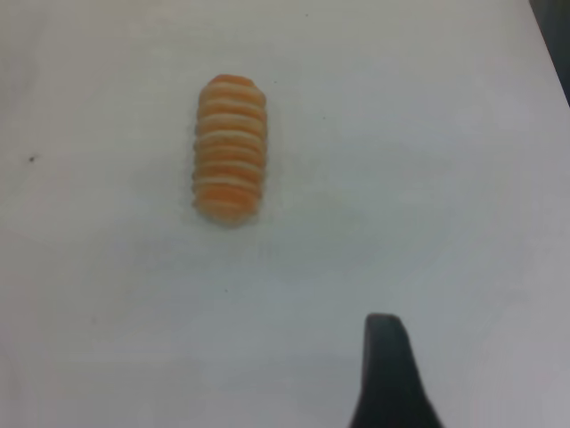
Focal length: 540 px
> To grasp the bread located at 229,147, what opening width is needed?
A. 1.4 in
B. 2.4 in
B
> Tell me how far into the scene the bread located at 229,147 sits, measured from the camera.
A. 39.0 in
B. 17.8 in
B
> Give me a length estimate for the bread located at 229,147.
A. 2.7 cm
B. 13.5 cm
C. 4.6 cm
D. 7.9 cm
B
